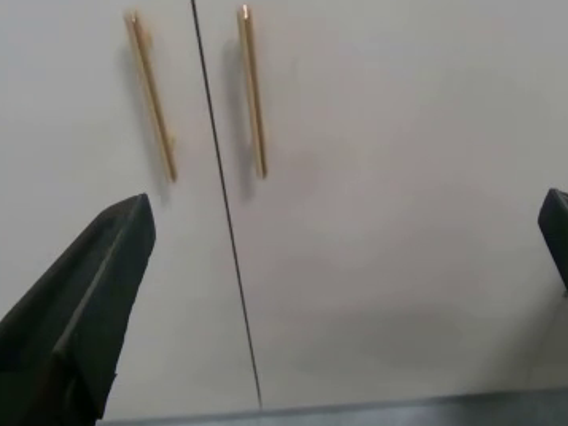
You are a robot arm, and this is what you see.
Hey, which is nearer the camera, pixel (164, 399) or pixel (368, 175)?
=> Pixel (368, 175) is in front.
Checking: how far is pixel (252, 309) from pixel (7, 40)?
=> Around 31.3 centimeters.
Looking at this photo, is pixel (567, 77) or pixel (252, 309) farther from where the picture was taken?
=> Pixel (252, 309) is the more distant one.
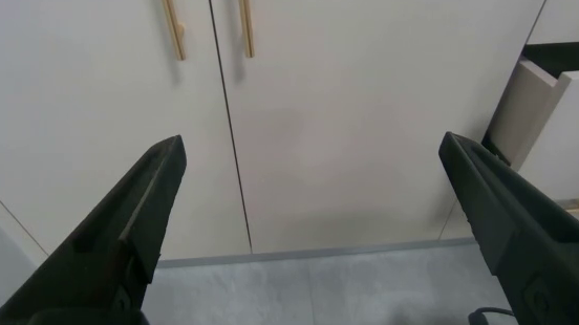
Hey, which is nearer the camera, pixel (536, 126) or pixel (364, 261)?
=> Pixel (536, 126) is in front.
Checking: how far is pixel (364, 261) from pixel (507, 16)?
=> Around 54.0 centimeters.
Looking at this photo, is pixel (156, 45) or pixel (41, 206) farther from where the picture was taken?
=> Pixel (41, 206) is the more distant one.
